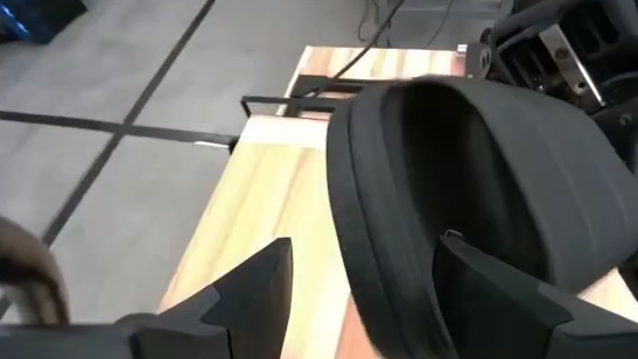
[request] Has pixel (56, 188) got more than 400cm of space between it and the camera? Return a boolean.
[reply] false
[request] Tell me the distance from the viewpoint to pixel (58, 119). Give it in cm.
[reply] 224.0
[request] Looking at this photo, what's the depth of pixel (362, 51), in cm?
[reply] 79.8
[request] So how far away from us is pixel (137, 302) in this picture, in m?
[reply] 1.491
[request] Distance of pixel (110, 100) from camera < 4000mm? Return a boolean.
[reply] true
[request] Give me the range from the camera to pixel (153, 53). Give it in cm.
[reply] 246.2
